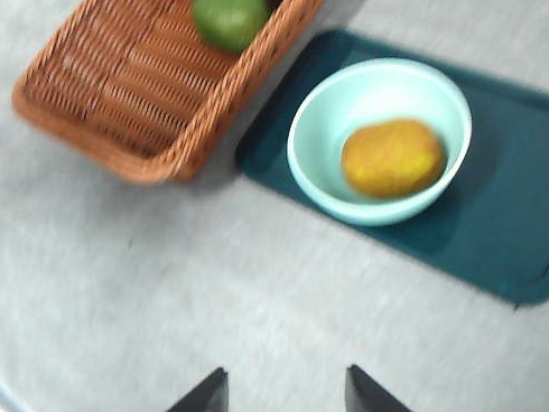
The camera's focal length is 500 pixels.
Seen by the camera, which item is not farther right, the green fruit at pixel column 229, row 18 or the brown-orange fruit at pixel column 393, row 158?
the green fruit

Picture this frame reflected across its vertical center line. On which side of the green fruit at pixel column 229, row 18, right or left, does the brown-orange fruit at pixel column 393, row 158 land?
left

Viewed in portrait after a clockwise quarter-turn, does the woven wicker basket at pixel column 158, row 90 lie toward the top or bottom?
top

